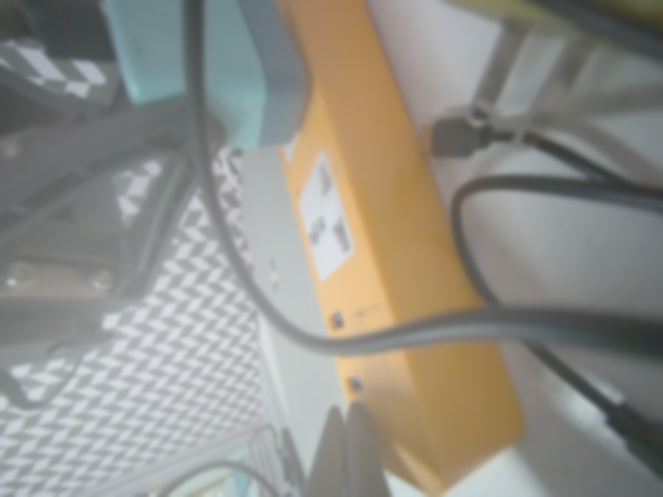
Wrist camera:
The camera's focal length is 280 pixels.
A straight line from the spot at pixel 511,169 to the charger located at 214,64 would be 0.080 metres long.
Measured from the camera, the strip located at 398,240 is 0.076 metres away.
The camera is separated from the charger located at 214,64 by 0.075 metres.
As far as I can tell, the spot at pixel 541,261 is 0.066 metres from the camera.
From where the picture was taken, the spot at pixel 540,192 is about 0.063 metres away.
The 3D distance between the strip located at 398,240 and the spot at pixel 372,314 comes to 0.020 metres.
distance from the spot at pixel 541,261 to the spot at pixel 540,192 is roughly 0.015 metres
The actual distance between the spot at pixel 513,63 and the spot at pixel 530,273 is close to 0.045 metres.
